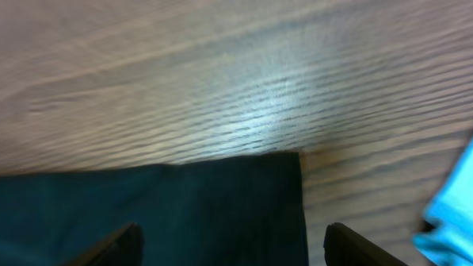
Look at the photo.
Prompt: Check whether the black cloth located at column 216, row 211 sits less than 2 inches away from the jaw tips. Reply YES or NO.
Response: NO

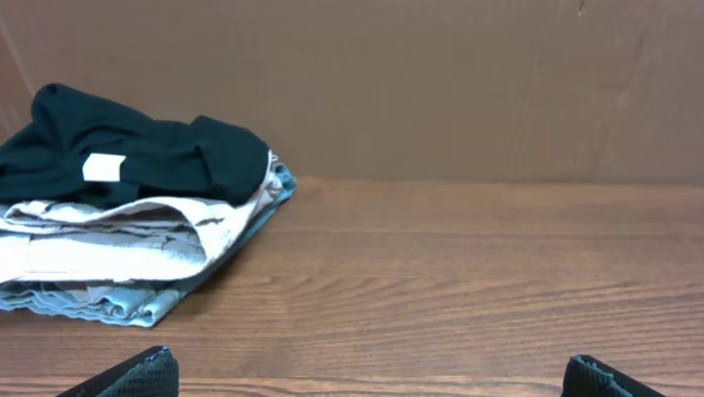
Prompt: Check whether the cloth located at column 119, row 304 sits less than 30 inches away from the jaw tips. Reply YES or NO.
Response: YES

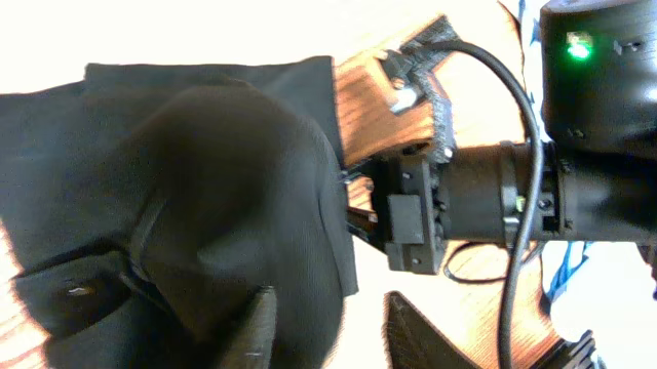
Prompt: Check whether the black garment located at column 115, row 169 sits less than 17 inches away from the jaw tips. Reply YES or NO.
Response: YES

